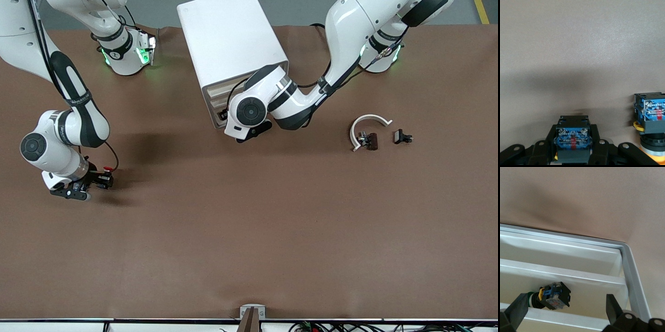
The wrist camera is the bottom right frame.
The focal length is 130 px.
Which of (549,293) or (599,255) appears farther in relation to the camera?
(599,255)

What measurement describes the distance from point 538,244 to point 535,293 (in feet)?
0.294

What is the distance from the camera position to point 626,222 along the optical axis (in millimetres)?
228

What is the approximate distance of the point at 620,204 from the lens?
0.683 ft

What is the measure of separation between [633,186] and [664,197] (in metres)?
0.048

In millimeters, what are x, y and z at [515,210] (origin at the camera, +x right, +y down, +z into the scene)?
(-119, -70, 231)

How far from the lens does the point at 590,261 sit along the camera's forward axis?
0.266 metres

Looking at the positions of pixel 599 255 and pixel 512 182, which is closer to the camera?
pixel 512 182

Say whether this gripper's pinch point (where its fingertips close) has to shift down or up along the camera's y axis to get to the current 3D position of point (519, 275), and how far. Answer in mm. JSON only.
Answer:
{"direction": "up", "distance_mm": 22}

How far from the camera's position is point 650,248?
259 mm

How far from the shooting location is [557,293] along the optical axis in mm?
206

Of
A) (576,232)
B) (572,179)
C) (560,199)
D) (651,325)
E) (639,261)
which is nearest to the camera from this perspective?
(651,325)

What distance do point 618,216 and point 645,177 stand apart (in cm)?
6.3

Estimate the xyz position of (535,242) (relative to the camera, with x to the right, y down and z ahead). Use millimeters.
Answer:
(-87, -14, 245)

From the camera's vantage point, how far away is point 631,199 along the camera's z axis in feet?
0.663

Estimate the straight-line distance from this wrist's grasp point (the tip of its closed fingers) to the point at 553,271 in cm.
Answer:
5.1

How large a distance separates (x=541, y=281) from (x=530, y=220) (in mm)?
114

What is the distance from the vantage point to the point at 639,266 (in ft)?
0.964

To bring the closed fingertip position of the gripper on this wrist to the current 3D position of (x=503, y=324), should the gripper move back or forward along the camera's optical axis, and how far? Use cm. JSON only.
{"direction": "back", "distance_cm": 7.6}

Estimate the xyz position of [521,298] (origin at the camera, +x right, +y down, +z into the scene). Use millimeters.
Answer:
(-63, 50, 132)

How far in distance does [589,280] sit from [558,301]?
0.060 meters

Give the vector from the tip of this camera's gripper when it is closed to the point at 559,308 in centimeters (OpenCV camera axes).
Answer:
(-2.0, 3.6, 6.0)

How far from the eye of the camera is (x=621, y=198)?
0.663ft

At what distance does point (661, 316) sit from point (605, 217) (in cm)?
38.7

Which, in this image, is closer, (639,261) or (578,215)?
(578,215)

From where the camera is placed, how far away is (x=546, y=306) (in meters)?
0.221

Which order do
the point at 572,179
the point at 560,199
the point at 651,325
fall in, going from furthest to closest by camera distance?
the point at 560,199
the point at 572,179
the point at 651,325
